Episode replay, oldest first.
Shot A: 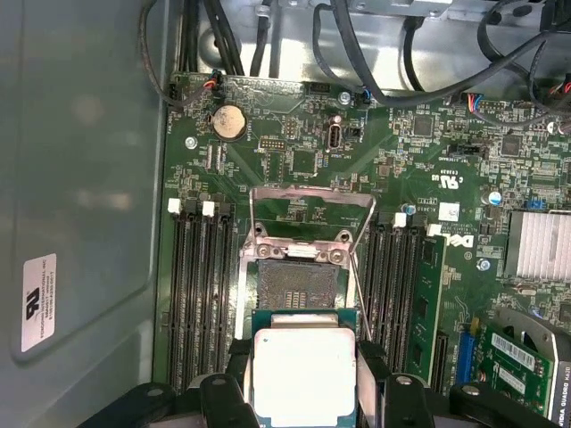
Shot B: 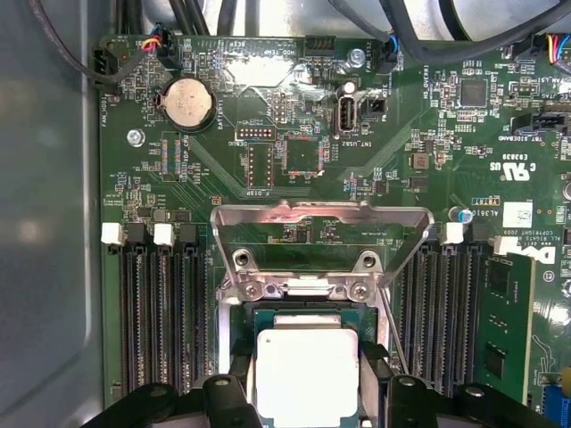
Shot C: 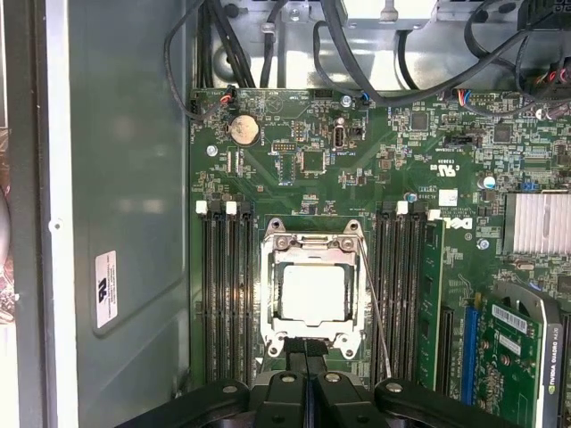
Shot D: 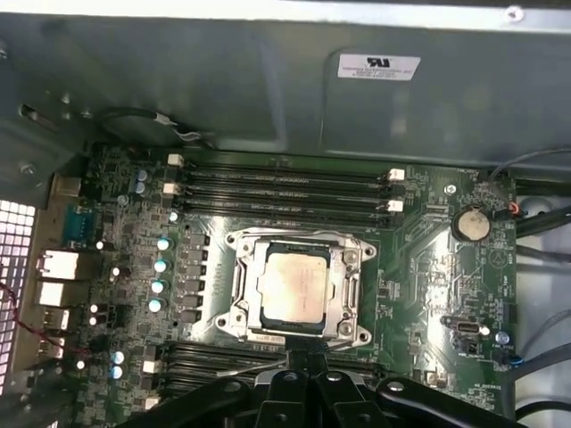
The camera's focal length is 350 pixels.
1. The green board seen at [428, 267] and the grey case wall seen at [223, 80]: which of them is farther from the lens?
The green board.
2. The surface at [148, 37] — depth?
5.2 inches.
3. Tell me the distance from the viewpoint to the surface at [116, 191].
10.2 inches.
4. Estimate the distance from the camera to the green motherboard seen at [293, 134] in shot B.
6.1 inches.
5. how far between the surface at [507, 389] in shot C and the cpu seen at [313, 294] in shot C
5.2 inches.
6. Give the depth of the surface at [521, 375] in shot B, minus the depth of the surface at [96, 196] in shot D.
-4.9 inches.
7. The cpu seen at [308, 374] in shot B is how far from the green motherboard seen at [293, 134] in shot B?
4.0 inches.
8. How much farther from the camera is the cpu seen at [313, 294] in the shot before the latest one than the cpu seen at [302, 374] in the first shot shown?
4.4 inches.
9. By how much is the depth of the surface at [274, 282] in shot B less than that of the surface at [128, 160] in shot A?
1.1 inches.
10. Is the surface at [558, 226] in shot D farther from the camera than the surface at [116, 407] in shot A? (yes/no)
Yes.
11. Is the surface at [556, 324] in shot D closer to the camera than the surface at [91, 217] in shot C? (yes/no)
No.
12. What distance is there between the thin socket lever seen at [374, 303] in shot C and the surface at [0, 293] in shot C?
11.9 inches.
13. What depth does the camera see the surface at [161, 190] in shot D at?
10.1 inches.
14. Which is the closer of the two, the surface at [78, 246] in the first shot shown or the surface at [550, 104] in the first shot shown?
The surface at [78, 246] in the first shot shown.
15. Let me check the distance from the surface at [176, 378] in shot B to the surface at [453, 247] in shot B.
5.3 inches.
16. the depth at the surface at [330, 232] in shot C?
10.0 inches.
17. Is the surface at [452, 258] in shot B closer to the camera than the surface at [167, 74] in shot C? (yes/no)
Yes.
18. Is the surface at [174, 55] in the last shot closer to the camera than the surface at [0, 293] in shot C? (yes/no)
Yes.
